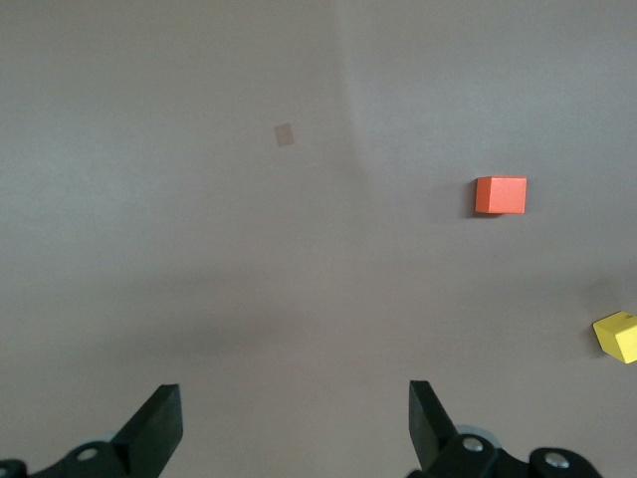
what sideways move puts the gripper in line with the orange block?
right by 249 millimetres
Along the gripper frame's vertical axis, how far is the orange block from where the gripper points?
up by 96 millimetres
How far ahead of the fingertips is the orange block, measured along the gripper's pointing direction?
358 millimetres
